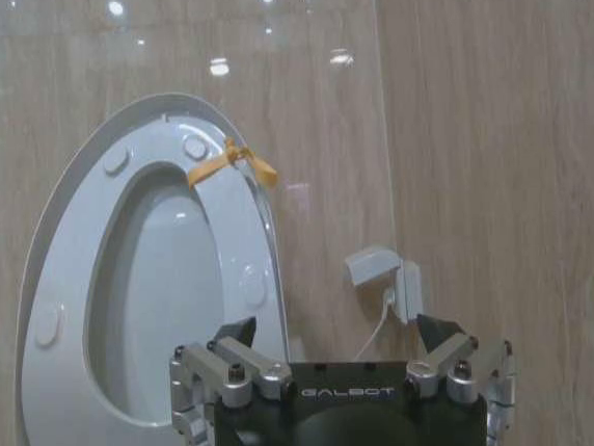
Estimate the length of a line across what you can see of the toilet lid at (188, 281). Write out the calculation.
Physical span ≈ 37.7 cm
Opposite edges: (24, 281), (278, 281)
Apparent span = 278 − 24 = 254 px
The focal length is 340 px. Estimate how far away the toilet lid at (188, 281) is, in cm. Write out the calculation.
Depth = focal length × physical span / apparent span = 340 × 37.7 / 254 = 50.5 cm
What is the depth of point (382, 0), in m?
0.901
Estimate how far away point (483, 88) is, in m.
0.514
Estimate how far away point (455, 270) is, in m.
0.655
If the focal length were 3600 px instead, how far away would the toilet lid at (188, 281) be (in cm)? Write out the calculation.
Depth = focal length × physical span / apparent span = 3600 × 37.7 / 254 = 534.3 cm
